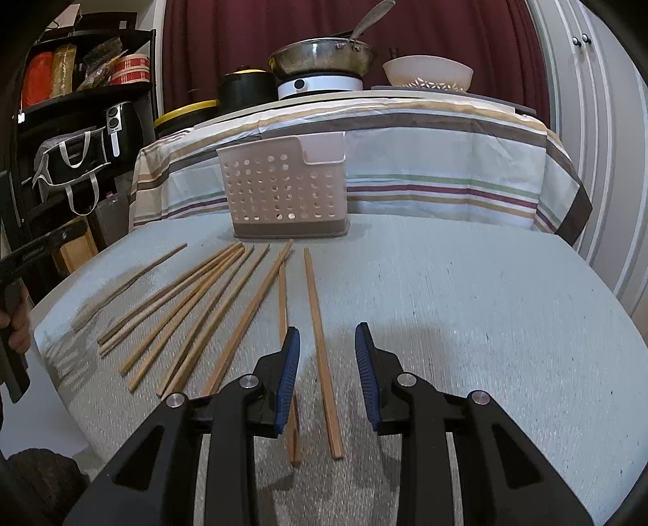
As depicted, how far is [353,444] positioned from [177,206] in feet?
2.475

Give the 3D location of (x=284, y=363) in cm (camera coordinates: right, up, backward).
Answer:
(-1.6, -3.5, -9.1)

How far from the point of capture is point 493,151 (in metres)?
0.349

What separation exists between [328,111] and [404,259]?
1.163 ft

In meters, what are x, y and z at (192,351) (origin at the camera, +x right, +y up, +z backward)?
(-0.106, -0.062, -0.169)

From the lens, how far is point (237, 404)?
65 millimetres

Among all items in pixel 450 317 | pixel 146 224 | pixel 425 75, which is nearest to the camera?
pixel 450 317

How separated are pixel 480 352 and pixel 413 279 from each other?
0.104 metres

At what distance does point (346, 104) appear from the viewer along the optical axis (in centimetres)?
41.4

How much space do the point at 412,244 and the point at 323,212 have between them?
0.125 metres

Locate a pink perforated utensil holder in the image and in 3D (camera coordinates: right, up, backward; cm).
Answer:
(283,186), at (-5.7, 11.6, -31.5)

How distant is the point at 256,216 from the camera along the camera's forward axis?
0.353 m

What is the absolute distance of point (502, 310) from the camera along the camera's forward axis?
0.593 ft

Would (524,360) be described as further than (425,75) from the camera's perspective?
No

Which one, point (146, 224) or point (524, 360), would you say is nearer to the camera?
point (524, 360)

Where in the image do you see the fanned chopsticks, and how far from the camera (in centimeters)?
(205, 312), 21.2 centimeters

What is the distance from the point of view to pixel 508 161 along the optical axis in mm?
340

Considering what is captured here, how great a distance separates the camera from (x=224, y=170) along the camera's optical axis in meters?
0.321

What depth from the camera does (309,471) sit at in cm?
9.9
